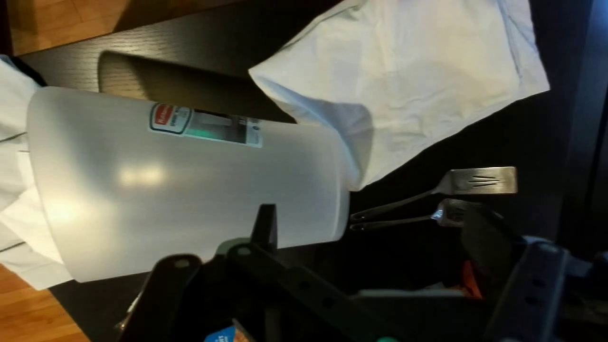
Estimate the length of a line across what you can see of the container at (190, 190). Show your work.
Real size ≈ 33.2 cm
Edges: (32, 179), (346, 225)
Size in the image = √((346 - 32)² + (225 - 179)²) = 317 px
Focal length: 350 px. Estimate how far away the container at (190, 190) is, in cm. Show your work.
Distance from the camera = focal length × real size / size in the image = 350 × 33.2 / 317 = 36.7 cm
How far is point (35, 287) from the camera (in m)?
0.575
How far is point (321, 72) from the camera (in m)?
0.485
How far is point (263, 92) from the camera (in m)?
0.497
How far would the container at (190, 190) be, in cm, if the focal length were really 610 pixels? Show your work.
Distance from the camera = focal length × real size / size in the image = 610 × 33.2 / 317 = 63.9 cm
